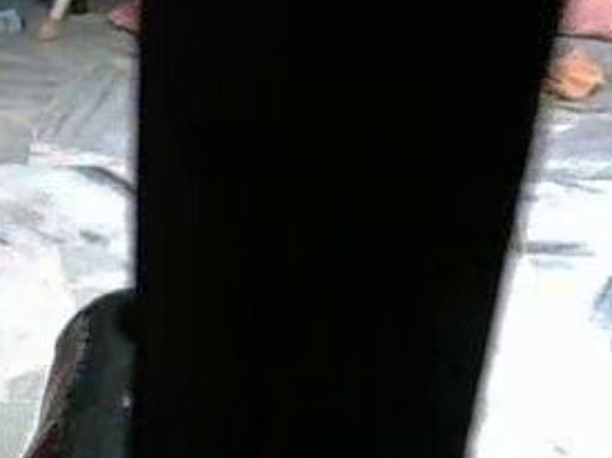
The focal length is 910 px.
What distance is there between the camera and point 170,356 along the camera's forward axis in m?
0.06

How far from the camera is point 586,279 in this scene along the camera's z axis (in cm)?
153.8

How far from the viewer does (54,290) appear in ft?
4.57

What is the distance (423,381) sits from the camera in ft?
0.19

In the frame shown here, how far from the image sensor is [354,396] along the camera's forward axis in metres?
0.06

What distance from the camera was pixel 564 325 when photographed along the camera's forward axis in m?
1.43

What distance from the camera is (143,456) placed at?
5.9cm

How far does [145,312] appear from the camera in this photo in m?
0.06

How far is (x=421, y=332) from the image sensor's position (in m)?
0.06
